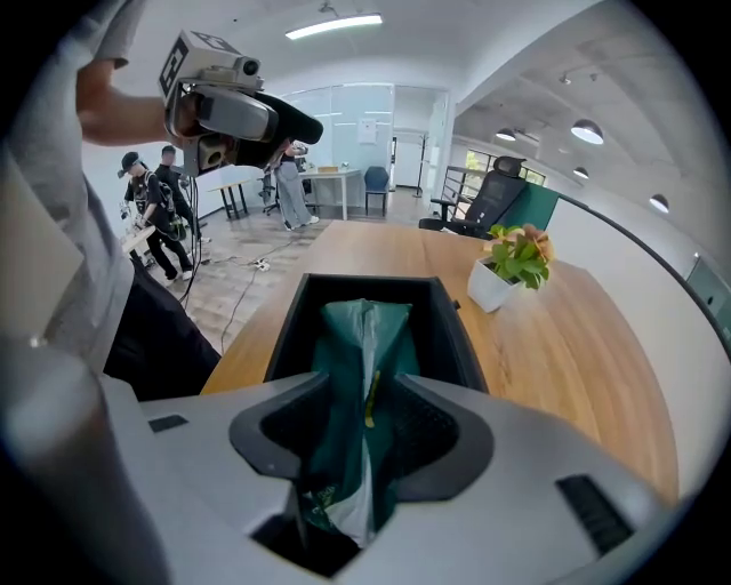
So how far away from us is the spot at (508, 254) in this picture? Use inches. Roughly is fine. 7
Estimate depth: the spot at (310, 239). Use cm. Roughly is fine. 218
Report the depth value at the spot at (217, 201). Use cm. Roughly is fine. 328
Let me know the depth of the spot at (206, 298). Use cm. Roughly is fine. 126
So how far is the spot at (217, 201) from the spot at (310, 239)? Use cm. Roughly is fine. 358
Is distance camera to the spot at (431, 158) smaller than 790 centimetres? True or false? true
